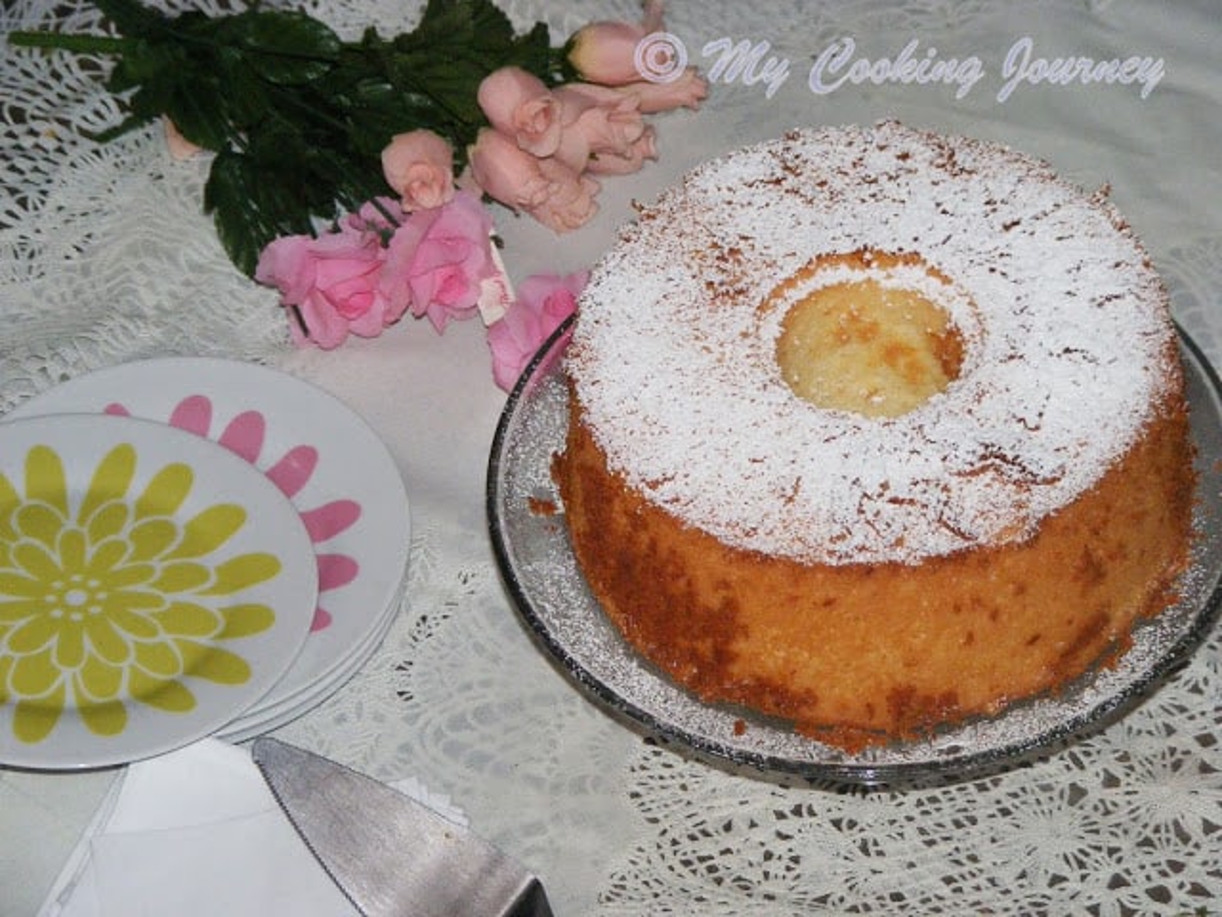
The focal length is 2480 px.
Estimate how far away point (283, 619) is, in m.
0.971
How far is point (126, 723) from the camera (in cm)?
94.5
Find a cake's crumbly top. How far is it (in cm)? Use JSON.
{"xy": [854, 467], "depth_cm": 89.7}
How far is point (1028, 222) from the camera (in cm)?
96.8
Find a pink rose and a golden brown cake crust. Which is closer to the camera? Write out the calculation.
Pink rose: pixel (329, 285), depth ≈ 109.2 cm
Golden brown cake crust: pixel (854, 495), depth ≈ 89.3 cm
Depths: 89.3 < 109.2
Closer to the camera: golden brown cake crust
